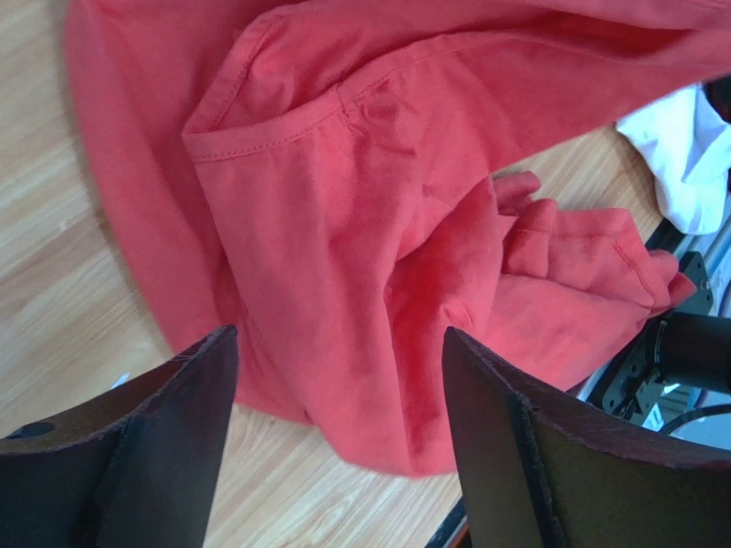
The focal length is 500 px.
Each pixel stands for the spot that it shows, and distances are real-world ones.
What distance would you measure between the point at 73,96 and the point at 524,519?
0.673 ft

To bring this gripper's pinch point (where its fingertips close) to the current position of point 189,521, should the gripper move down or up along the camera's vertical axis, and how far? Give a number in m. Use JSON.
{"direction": "down", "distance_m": 0.032}

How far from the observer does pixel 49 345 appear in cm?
18.6

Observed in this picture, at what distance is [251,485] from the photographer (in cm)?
24.0

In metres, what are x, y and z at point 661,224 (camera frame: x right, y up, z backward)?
(0.270, 0.045, -0.462)

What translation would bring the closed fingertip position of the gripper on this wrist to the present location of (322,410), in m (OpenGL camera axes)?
(-0.011, -0.040, -0.070)

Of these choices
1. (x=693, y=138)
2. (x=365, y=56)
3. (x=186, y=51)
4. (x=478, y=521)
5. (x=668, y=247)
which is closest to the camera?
(x=478, y=521)

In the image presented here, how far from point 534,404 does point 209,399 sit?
0.072m

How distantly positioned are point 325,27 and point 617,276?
0.277m

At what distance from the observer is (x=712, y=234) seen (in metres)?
0.509

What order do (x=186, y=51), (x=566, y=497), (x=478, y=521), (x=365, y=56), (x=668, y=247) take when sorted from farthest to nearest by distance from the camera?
1. (x=668, y=247)
2. (x=365, y=56)
3. (x=186, y=51)
4. (x=478, y=521)
5. (x=566, y=497)

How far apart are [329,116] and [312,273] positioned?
7.4cm

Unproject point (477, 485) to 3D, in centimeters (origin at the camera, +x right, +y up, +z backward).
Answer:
(2.5, -4.8, -11.2)

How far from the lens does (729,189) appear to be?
51.9 centimetres

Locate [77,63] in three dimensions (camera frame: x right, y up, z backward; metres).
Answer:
(-0.111, 0.081, -0.183)

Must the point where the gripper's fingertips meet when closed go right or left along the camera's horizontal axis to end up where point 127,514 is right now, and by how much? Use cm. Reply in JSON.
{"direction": "left", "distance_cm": 2.8}

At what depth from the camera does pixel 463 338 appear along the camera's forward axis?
5.29 inches

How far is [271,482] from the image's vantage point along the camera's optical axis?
0.246 m

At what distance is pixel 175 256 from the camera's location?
20.9 centimetres

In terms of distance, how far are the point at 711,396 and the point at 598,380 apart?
0.177 metres

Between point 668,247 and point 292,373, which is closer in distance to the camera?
point 292,373

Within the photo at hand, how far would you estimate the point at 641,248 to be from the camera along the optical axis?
14.74 inches

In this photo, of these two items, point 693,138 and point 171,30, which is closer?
point 171,30

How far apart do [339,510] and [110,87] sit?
9.32 inches

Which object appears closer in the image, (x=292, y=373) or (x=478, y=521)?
(x=478, y=521)

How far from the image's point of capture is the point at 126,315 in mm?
202

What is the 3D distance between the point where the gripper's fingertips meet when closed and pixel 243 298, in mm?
83
